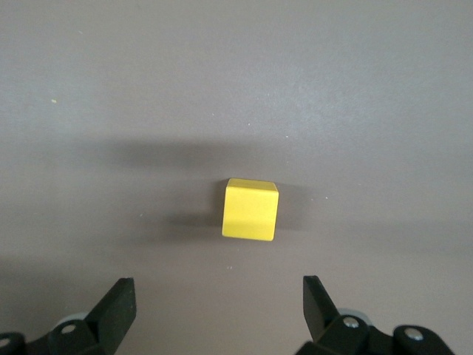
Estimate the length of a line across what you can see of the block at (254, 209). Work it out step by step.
Physical size ≈ 5.0 cm
Opposite edges: (224, 207), (277, 212)
Size in pixels = sqrt((277 - 224)^2 + (212 - 207)^2) = 53 px
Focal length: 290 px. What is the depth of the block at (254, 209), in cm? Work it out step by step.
Depth = focal length * physical size / size in pixels = 290 * 5.0 / 53 = 27.4 cm
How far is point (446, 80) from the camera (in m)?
0.293
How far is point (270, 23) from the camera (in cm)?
28.9
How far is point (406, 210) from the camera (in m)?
0.317
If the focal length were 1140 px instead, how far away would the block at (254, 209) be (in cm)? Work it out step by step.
Depth = focal length * physical size / size in pixels = 1140 * 5.0 / 53 = 107.5 cm
